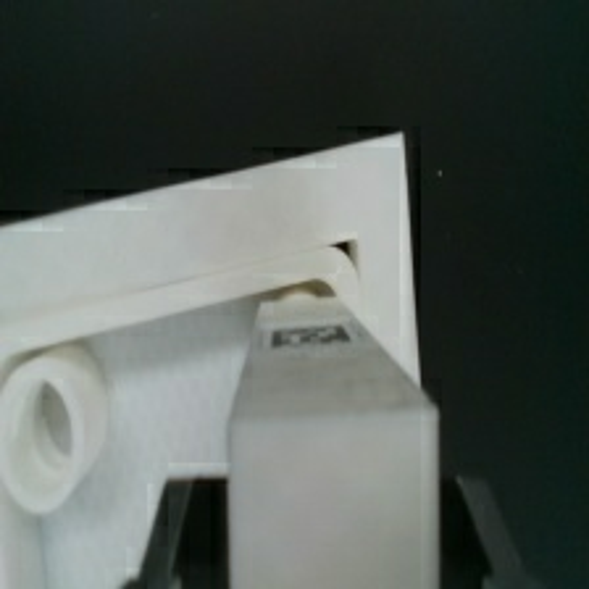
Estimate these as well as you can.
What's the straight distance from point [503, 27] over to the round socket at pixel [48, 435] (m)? I get 0.225 m.
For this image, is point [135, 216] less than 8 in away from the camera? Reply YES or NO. YES.
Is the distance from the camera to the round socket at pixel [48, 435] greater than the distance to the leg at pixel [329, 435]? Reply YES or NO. YES.
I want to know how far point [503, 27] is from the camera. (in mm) The camera is 186 mm from point [503, 27].
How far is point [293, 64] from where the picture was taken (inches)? I'd say 7.3 in.
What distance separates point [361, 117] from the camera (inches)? Around 7.3 in.
